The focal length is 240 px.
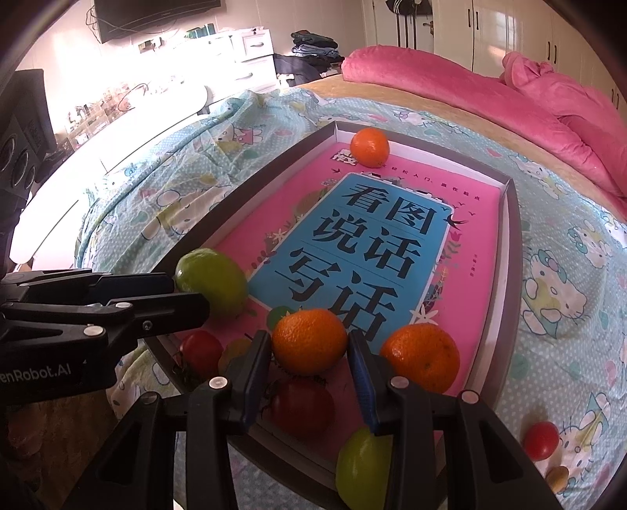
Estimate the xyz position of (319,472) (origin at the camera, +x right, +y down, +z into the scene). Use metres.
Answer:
(0.005, 0.102, 0.093)

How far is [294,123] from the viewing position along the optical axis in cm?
32.6

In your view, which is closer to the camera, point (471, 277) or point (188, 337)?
point (188, 337)

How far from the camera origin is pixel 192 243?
173 mm

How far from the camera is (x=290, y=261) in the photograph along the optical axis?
176mm

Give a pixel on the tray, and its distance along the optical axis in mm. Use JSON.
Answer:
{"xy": [514, 251], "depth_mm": 133}

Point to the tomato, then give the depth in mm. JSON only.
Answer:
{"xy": [302, 407], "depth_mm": 97}

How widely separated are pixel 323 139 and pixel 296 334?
0.791ft

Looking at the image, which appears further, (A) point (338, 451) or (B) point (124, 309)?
(A) point (338, 451)

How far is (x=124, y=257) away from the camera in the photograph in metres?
0.20

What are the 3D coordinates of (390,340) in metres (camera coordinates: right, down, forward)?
(0.039, 0.032, 0.111)

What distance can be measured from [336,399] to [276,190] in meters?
0.19

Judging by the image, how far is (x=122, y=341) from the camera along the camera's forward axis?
6.5 centimetres

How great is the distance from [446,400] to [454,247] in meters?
0.14

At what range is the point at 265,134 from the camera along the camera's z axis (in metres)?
0.32

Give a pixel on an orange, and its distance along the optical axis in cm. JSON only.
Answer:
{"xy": [309, 340], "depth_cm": 10.4}

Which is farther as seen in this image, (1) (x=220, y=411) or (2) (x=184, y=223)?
(2) (x=184, y=223)

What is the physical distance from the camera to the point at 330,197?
0.698 feet

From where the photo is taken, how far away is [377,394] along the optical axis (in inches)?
2.76

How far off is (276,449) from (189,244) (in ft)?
0.51
